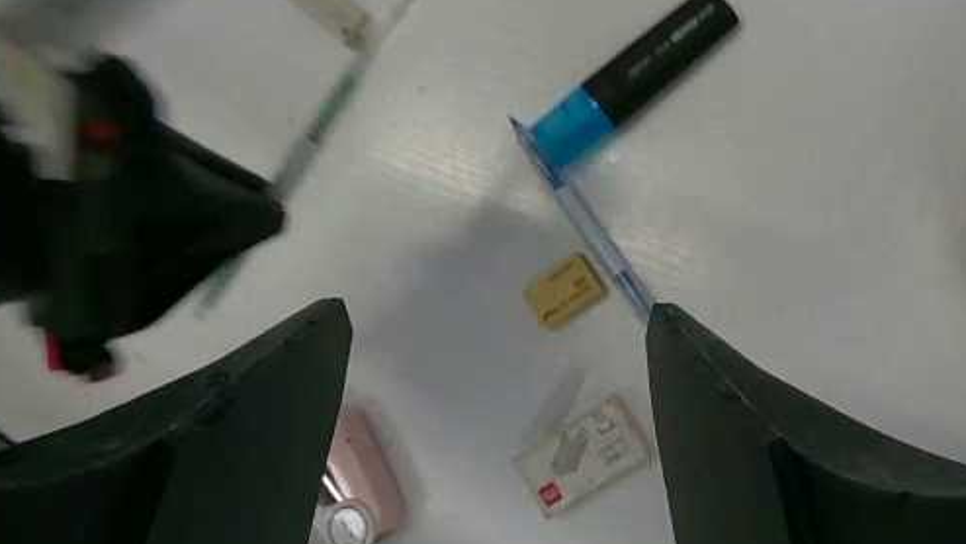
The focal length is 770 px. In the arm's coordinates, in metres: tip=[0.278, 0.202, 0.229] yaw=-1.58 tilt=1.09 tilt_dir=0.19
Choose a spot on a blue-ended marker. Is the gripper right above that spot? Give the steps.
Blue-ended marker: at (669, 49)
Where the gripper would land: (673, 345)
Gap right in the image ≈ 0.005 m
Gap up in the image ≈ 0.129 m
Image right, in the arm's axes = (cos(yaw), sin(yaw)) = (cos(-1.58), sin(-1.58)) = (-0.009, -1.000)
Image up, in the arm's axes = (-sin(yaw), cos(yaw)) = (1.000, -0.009)
Move = gap right · image right + gap up · image up = 0.005 · (-0.009, -1.000) + 0.129 · (1.000, -0.009) = (0.129, -0.006) m
New position = tip + move = (0.278, 0.202) + (0.129, -0.006) = (0.407, 0.196) m
Length of the move = √(0.129² + (-0.006)²) = 0.129 m
Lined up (within 0.02 m)? 0.129 ≥ 0.02, so no
